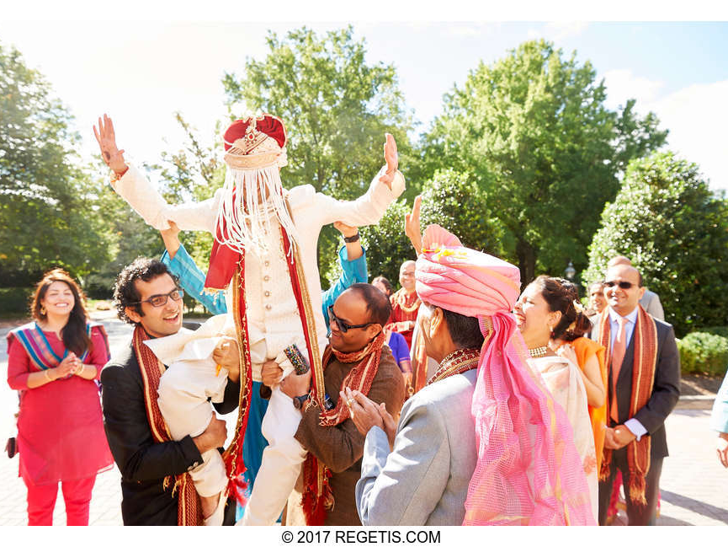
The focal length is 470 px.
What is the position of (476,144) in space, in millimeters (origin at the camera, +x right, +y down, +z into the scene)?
(4719, -5390, 19661)

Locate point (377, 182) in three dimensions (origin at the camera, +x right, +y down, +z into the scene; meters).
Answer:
(0.07, -0.48, 2.46)

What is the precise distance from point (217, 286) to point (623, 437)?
297 centimetres

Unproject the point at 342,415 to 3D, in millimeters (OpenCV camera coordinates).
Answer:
(-98, 634, 2093)

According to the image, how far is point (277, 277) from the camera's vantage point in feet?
8.30

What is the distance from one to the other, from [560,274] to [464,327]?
68.1 feet

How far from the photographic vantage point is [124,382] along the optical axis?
2.06 m

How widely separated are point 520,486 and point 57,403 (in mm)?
3216

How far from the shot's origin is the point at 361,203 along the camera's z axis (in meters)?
2.50

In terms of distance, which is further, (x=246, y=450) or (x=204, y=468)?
(x=246, y=450)

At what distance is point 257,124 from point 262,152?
15 centimetres

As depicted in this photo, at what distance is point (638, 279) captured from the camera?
142 inches

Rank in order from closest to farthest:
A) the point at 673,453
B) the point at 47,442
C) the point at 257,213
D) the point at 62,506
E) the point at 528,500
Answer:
1. the point at 528,500
2. the point at 257,213
3. the point at 47,442
4. the point at 62,506
5. the point at 673,453

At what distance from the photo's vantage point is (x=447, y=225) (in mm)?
9320

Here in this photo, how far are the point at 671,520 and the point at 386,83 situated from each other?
1572 centimetres

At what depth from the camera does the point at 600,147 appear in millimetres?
19215

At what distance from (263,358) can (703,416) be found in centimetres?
770

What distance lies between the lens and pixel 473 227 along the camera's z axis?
9713 mm

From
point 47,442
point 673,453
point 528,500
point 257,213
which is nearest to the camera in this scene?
point 528,500

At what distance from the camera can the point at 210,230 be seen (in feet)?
8.29

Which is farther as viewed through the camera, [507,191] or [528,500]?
[507,191]

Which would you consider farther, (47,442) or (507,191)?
(507,191)

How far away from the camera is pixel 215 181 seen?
55.0 feet
